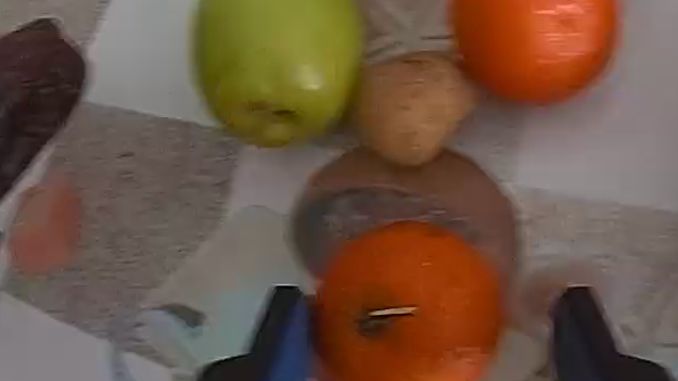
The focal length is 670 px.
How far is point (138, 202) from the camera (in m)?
0.162
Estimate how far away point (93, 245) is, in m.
0.160
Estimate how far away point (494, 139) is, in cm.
14.9
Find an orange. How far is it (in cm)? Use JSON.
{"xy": [534, 2], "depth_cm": 12.6}
